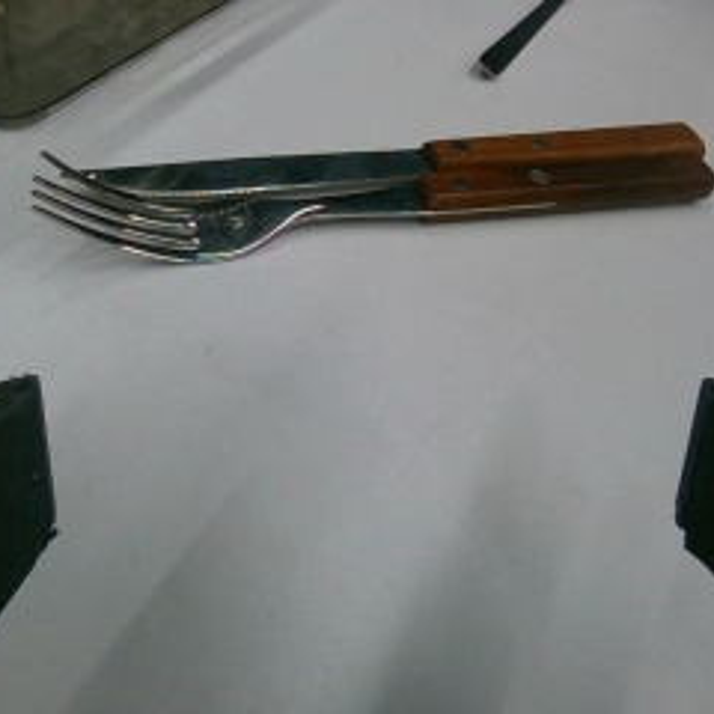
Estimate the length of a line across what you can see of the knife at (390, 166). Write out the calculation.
True size ≈ 18.3 cm
Edge pixels: (116, 190), (700, 141)
Apparent size = sqrt((700 - 116)^2 + (190 - 141)^2) = 586 px
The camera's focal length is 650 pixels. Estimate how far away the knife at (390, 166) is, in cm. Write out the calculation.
Distance from the camera = focal length * true size / apparent size = 650 * 18.3 / 586 = 20.3 cm
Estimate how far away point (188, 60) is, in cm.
23.3
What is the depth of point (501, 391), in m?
0.157
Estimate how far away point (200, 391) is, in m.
0.149
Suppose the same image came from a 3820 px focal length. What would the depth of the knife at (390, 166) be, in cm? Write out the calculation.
Distance from the camera = focal length * true size / apparent size = 3820 * 18.3 / 586 = 119.3 cm
